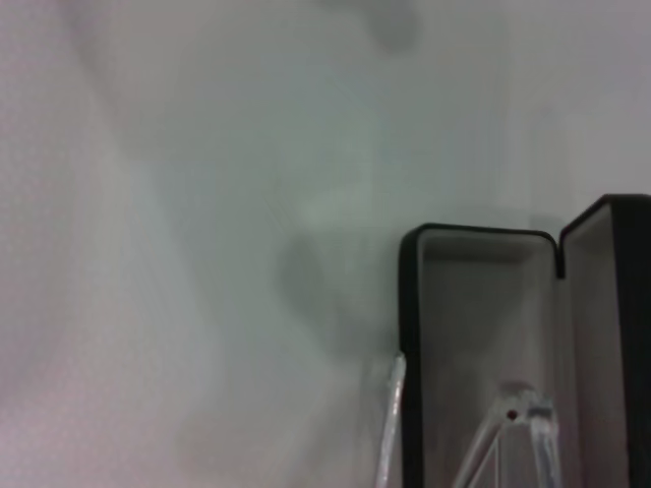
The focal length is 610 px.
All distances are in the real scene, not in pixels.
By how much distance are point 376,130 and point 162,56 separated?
90mm

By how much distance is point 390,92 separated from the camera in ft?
0.871

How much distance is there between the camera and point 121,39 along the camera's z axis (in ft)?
0.758

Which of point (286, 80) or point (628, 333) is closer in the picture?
point (628, 333)

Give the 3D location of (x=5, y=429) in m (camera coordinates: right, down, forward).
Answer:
(-0.105, 0.059, 0.199)

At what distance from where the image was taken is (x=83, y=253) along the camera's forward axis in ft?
0.705

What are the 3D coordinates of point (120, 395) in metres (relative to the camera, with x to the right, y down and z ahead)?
(-0.072, 0.051, 0.212)

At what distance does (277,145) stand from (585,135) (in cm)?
15.3

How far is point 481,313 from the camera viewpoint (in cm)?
25.4

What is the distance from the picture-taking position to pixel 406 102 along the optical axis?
0.877 feet

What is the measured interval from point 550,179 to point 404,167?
7.3 cm

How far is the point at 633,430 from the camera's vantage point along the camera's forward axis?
18.7cm

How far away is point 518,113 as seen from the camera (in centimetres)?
28.5

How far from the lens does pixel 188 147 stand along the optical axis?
0.233 metres

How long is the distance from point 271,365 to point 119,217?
0.077 metres
